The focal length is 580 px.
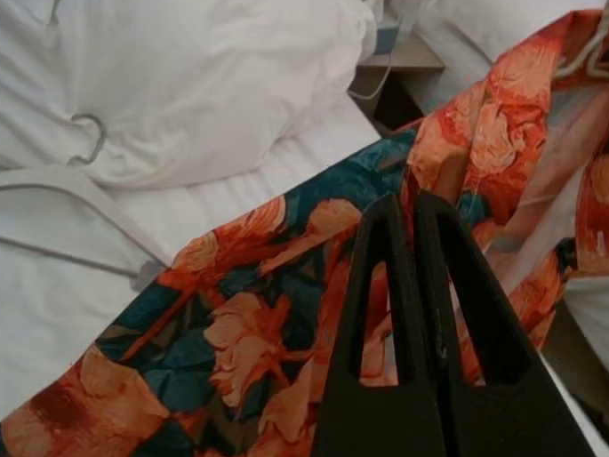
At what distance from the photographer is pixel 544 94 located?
0.226m

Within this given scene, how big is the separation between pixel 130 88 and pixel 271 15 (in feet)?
1.004

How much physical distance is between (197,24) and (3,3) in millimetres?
276

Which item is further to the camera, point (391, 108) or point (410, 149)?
point (391, 108)

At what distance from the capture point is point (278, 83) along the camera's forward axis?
42.64 inches

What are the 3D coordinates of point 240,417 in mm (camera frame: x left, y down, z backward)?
(27, 81, -249)

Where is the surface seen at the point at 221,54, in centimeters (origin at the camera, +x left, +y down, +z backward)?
(13.7, -29.4, -99.7)

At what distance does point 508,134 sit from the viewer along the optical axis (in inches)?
8.77

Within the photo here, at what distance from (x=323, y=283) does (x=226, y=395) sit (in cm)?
7.5

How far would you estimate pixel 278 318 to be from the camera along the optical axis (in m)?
0.223

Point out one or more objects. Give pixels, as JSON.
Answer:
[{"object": "thicker grey-white hanger", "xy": [19, 186]}]

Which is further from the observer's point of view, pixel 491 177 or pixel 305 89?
pixel 305 89

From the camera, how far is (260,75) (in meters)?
1.054

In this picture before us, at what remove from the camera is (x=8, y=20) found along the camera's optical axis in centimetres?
87.7

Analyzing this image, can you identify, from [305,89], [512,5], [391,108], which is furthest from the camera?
[391,108]

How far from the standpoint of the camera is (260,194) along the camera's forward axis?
3.534 ft

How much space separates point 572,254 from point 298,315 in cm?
19.9

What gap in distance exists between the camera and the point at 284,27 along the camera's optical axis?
1.096 metres
